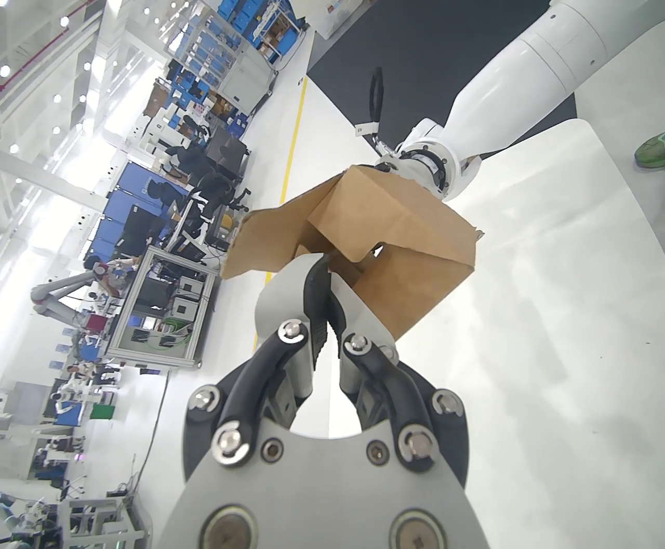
larger camera distance the point at <218, 203> or the point at <478, 324> - The point at <218, 203>.
larger camera distance the point at <166, 453> or the point at <233, 129> - The point at <233, 129>.
larger camera distance the point at <439, 43> or the point at <53, 325> - The point at <53, 325>.
